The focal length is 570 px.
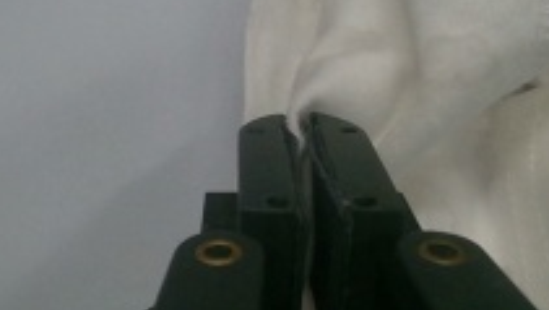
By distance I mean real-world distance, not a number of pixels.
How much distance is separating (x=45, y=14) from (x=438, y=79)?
11.6cm

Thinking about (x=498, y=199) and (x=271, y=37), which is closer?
(x=498, y=199)

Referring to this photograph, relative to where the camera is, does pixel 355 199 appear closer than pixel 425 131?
Yes

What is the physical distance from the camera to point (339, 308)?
8.1 centimetres

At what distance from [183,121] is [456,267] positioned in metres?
0.09

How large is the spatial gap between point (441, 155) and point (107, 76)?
0.298 feet

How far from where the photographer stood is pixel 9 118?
0.14 meters

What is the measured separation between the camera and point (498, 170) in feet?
0.45

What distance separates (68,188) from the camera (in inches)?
5.31

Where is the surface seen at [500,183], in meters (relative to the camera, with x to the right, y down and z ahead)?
(0.052, 0.007, 0.135)

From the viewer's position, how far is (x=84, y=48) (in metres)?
0.16

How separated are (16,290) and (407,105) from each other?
9.8 cm

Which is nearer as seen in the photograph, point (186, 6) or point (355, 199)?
point (355, 199)

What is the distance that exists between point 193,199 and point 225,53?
1.87 inches

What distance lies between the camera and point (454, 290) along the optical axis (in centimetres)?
6.7

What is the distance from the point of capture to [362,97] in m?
0.13

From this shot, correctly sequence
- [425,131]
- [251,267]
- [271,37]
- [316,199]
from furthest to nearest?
[271,37] > [425,131] > [316,199] > [251,267]

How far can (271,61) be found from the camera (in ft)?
0.50

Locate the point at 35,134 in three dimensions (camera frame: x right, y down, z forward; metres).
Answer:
(-0.062, -0.005, 0.143)

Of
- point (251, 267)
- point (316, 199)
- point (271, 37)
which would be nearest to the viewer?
point (251, 267)

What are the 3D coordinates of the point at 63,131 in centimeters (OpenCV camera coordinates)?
(-5.5, -0.6, 14.4)

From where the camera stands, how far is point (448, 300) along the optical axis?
66 millimetres

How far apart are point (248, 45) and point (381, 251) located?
0.09 metres
